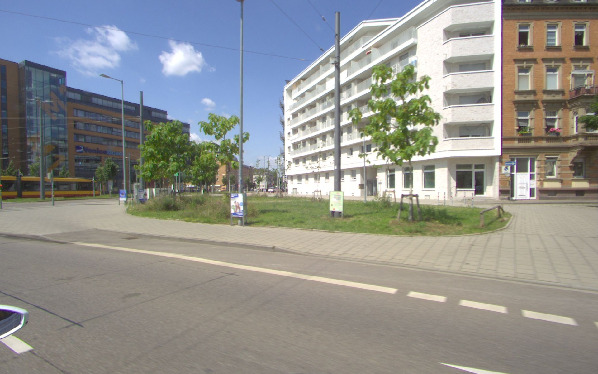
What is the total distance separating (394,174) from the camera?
1375 inches

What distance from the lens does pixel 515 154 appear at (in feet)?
87.2

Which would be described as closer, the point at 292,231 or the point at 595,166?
the point at 292,231

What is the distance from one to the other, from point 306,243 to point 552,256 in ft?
18.6

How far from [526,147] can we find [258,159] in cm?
3332

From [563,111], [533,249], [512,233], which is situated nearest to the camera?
[533,249]

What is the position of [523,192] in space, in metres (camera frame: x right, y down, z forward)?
(19.72, -0.02, 26.87)

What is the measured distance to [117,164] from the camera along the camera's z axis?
49.2 metres

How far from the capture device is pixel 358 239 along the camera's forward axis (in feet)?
29.9

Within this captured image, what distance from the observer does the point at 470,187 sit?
32599mm

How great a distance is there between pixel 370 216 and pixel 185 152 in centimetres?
1329

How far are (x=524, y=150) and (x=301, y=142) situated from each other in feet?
115

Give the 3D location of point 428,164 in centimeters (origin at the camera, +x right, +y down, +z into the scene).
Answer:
(1278, -265, 3023)

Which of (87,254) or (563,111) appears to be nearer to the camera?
(87,254)

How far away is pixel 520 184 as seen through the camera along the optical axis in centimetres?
2683

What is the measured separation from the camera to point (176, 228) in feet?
37.9

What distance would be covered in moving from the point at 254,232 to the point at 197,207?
23.9 ft

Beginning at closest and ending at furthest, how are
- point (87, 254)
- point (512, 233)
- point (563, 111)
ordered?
point (87, 254) → point (512, 233) → point (563, 111)

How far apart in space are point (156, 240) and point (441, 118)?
10.7 meters

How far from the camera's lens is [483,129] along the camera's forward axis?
2797 cm

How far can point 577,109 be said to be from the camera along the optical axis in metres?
25.8

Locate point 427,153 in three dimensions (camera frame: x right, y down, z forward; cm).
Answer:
(418, -124, 997)
